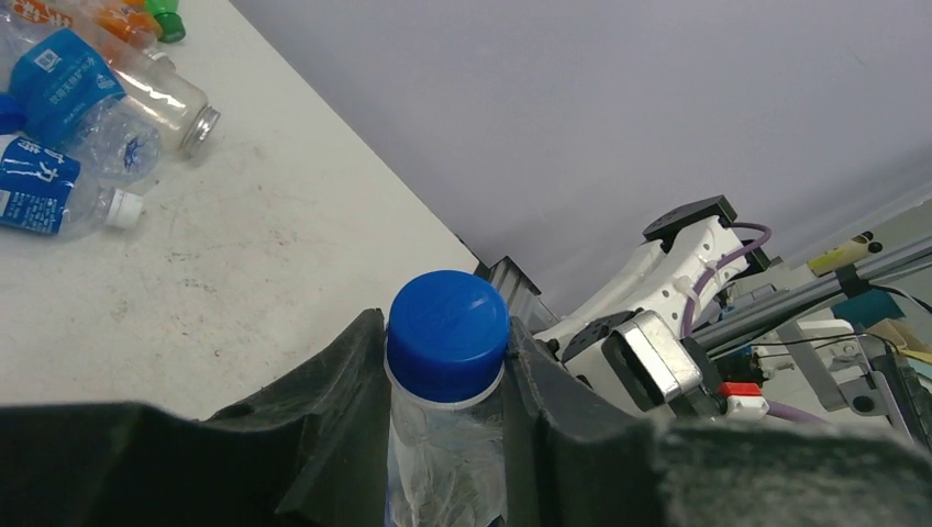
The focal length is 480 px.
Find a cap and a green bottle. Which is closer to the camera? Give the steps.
Cap: pixel (447, 315), depth ≈ 12.0 cm
Green bottle: pixel (166, 21), depth ≈ 53.7 cm
Compare the depths: 12.0 < 53.7
Answer: cap
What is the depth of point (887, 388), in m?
0.51
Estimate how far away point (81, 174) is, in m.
0.36
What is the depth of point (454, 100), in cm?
71.1
